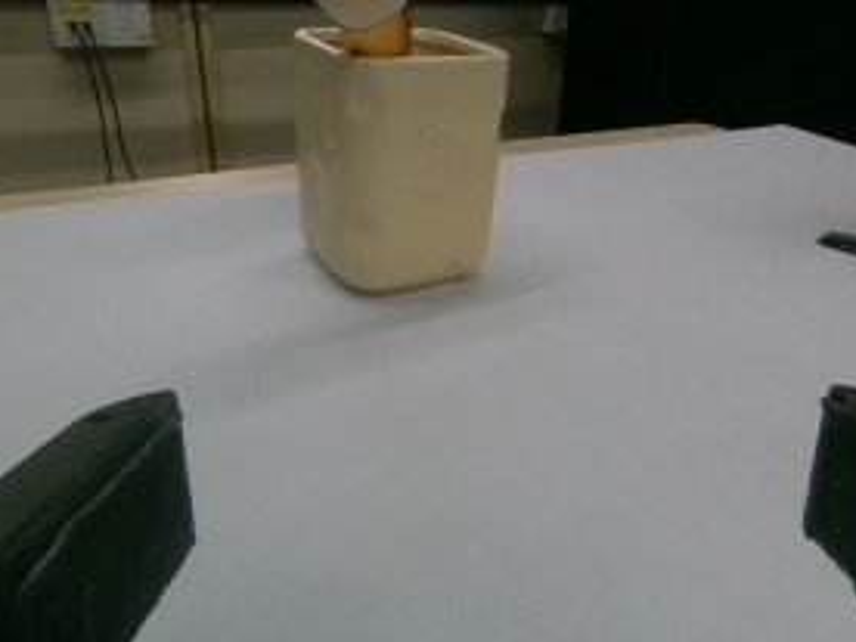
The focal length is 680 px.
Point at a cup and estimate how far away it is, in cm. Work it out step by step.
Position in the image: (395, 122)
Opposite edges: (401, 57), (401, 289)
Span in pixels = 289 - 57 = 232 px
Real span ≈ 10.4 cm
Distance from the camera = focal length × real span / span in pixels = 680 × 10.4 / 232 = 30.5 cm
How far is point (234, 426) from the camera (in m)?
0.243
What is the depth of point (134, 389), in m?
0.257
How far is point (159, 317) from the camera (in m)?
0.303
